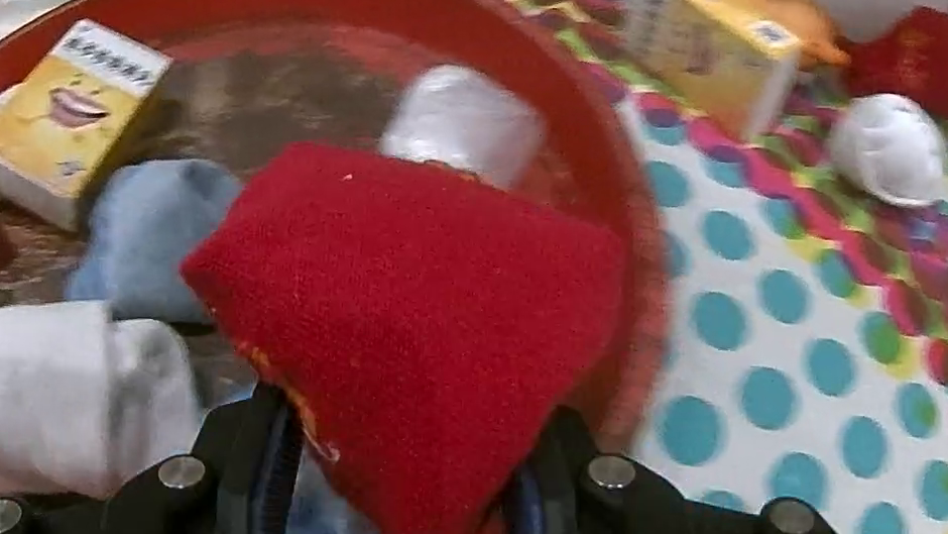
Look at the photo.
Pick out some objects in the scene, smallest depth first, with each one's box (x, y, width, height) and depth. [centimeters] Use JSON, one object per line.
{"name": "blue cloth", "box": [65, 159, 176, 166], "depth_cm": 17.9}
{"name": "white crumpled ball", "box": [828, 94, 118, 114], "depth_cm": 20.5}

